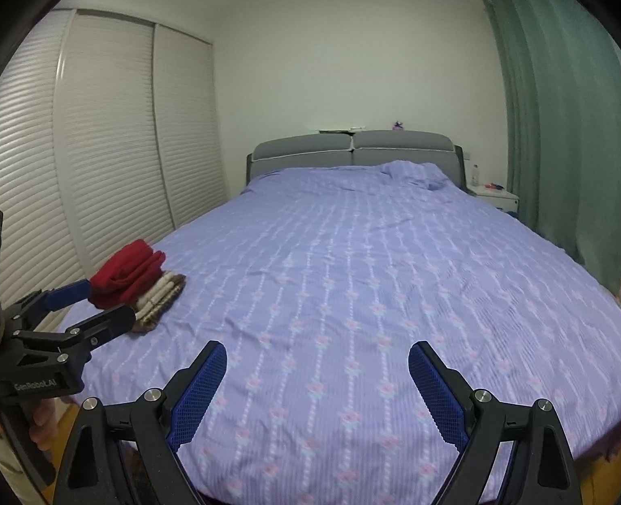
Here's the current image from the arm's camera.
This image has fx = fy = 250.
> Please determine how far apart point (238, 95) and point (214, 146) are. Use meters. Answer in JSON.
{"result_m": 0.55}
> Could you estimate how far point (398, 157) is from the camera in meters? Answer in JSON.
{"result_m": 1.70}
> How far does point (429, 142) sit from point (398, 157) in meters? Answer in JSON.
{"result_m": 0.31}
